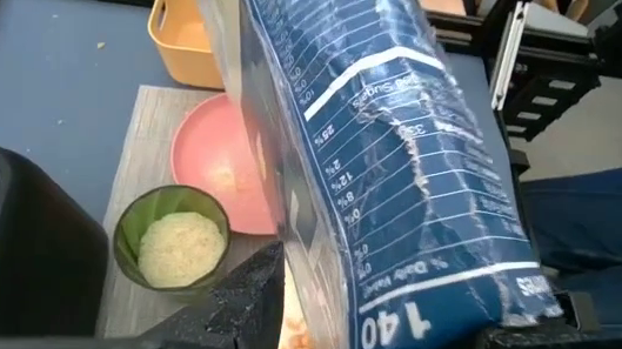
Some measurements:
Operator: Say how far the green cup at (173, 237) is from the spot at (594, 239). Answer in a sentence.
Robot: The distance is about 68.3 cm.
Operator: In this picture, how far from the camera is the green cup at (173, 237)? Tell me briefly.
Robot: About 32.6 cm from the camera.
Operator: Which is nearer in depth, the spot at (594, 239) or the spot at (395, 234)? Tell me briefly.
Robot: Closer: the spot at (395, 234)
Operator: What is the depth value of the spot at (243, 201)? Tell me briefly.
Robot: 42.7 cm.
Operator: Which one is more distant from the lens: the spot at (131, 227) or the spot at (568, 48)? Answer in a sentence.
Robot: I'd go with the spot at (568, 48).
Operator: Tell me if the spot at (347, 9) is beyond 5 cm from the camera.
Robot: yes
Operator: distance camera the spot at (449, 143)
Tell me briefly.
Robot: Roughly 7.1 cm from the viewpoint.
